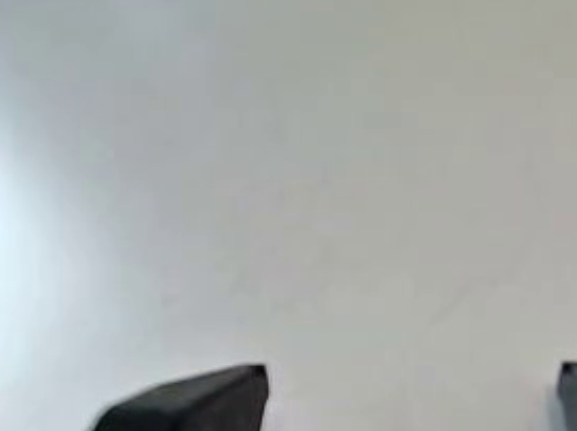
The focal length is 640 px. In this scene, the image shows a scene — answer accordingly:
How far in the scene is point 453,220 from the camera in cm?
13.5

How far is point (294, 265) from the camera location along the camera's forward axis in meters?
0.141

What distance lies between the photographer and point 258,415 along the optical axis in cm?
9.1

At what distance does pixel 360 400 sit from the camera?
109 millimetres

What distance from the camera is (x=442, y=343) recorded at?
11.2 cm

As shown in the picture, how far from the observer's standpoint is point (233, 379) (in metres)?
0.087

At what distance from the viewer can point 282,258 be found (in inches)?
5.69

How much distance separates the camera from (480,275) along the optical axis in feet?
0.396
